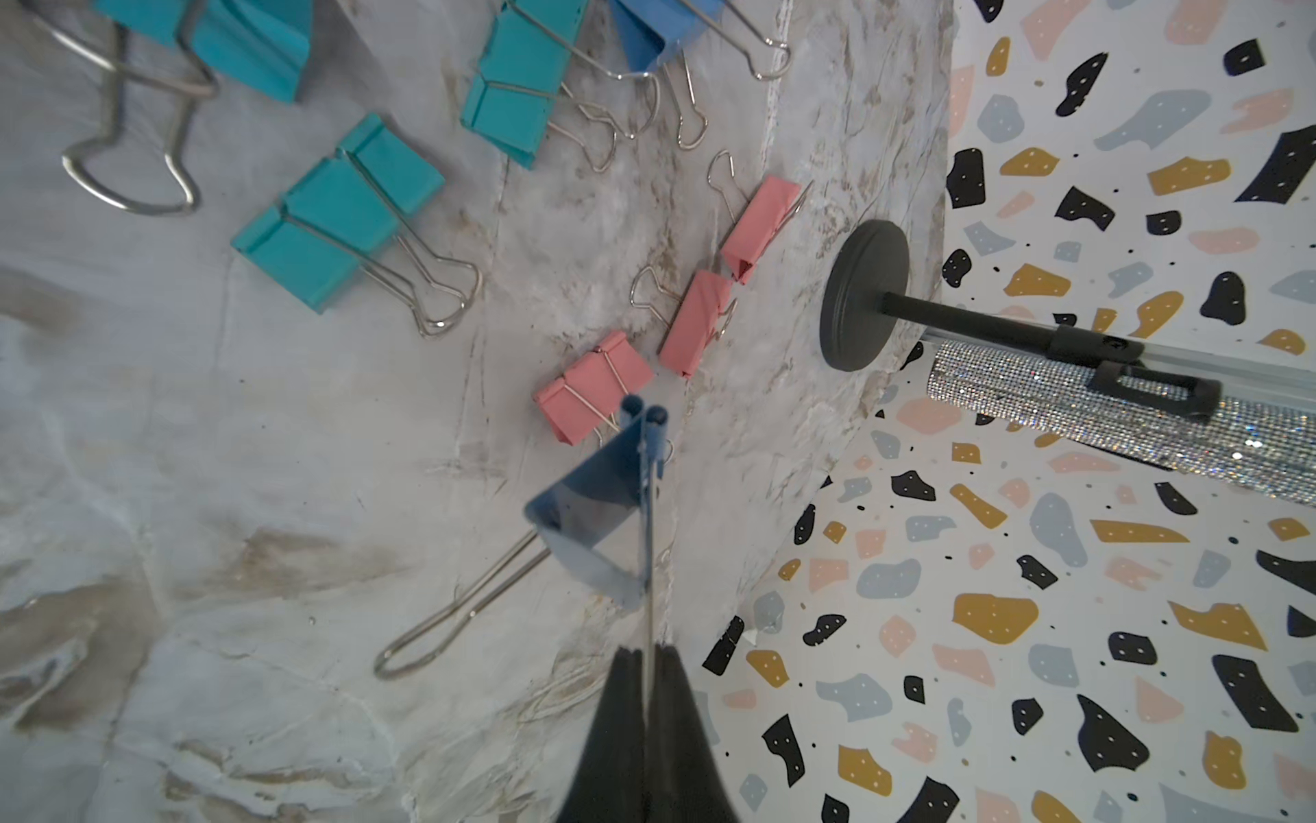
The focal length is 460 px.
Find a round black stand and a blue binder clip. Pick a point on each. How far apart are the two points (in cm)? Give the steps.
Round black stand: pixel (870, 269), depth ≈ 34.2 cm
Blue binder clip: pixel (345, 210), depth ≈ 12.8 cm
Gap across the image ≈ 25.4 cm
Depth gap = 34.2 − 12.8 = 21.4 cm
Total distance = √(gap across the image² + depth gap²) = √(25.4² + 21.4²) = 33.2 cm
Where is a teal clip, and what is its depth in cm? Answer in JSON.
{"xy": [253, 36], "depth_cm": 10.4}
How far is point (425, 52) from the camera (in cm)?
14.1
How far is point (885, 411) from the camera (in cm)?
55.2
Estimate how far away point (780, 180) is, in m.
0.252
